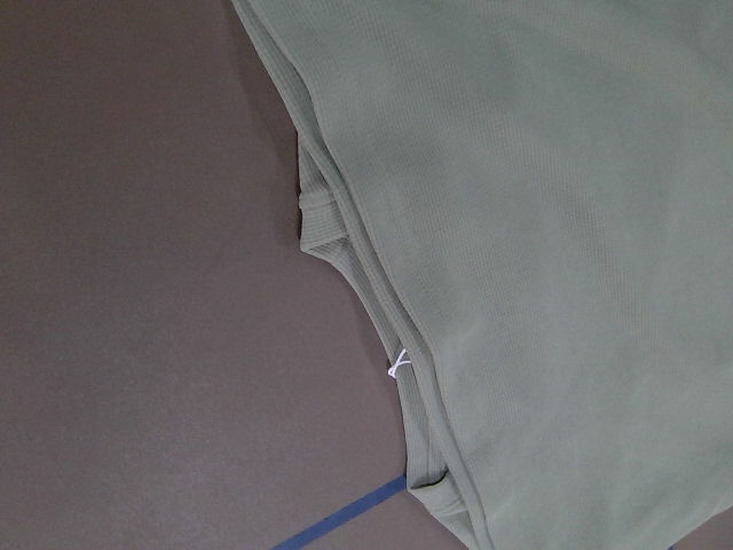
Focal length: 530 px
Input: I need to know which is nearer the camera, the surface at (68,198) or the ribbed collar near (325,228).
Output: The surface at (68,198)
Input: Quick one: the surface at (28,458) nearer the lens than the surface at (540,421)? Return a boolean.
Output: True
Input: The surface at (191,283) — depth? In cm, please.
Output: 23.8 cm
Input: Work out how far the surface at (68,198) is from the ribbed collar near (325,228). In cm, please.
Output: 10.8 cm
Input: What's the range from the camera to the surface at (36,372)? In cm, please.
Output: 22.4 cm
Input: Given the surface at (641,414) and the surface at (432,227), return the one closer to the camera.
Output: The surface at (432,227)
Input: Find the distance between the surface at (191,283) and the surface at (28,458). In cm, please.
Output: 10.4 cm
